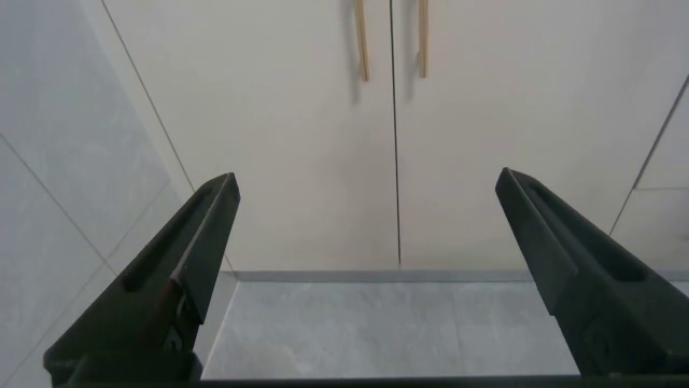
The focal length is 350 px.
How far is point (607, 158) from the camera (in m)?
0.586
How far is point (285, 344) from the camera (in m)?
0.812
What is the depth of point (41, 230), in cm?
43.5
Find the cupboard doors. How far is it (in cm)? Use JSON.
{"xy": [484, 140], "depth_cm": 58.3}
